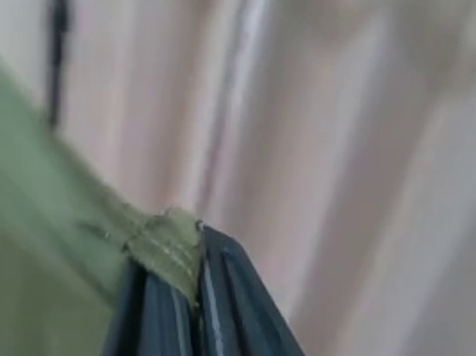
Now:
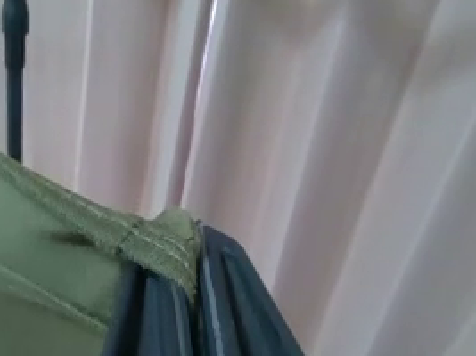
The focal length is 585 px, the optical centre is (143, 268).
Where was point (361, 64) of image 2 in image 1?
[395, 71]
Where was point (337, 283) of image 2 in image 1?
[364, 289]
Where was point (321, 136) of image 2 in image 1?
[353, 141]
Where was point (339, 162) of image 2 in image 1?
[370, 167]
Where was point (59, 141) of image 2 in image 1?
[93, 141]
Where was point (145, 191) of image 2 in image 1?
[175, 192]
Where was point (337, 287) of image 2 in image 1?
[364, 293]
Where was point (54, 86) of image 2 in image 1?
[91, 87]
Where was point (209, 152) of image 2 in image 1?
[241, 154]
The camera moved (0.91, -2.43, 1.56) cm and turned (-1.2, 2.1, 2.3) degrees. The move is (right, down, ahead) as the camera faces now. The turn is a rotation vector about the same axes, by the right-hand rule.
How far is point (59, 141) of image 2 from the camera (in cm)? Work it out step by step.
Match in image 1: (93, 141)
Lens distortion: small
With the camera's turn undone = (93, 141) rotated by (1.2, -2.1, -2.3) degrees = (66, 130)
Parallax in y = 130 - 141 = -11 px
Pixels from centre = 130 - 268 = -138 px
Depth = (focal length × move down - pixels from centre × move ahead) / parallax = (585 × (-2.43) - (-138) × 1.56) / (-11) = (-1421.55 - (-215.28)) / (-11) = -1206.27 / (-11) = 109.7 cm
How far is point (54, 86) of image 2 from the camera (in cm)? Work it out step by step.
Match in image 1: (91, 87)
Lens distortion: small
With the camera's turn undone = (91, 87) rotated by (1.2, -2.1, -2.3) degrees = (61, 75)
Parallax in y = 75 - 86 = -11 px
Pixels from centre = 75 - 268 = -193 px
Depth = (focal length × move down - pixels from centre × move ahead) / parallax = (585 × (-2.43) - (-193) × 1.56) / (-11) = (-1421.55 - (-301.08)) / (-11) = -1120.47 / (-11) = 101.9 cm
